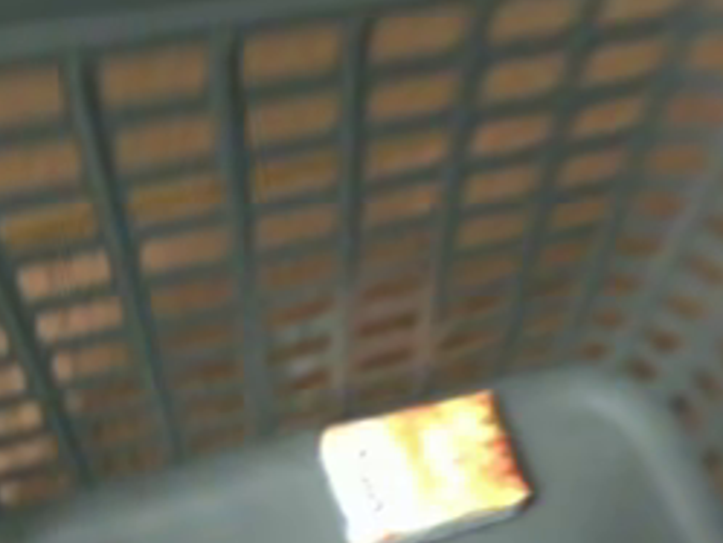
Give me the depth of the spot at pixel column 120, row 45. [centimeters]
Approximately 23.1cm
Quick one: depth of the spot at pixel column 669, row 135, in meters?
Approximately 0.316m
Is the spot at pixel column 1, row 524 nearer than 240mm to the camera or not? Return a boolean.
False
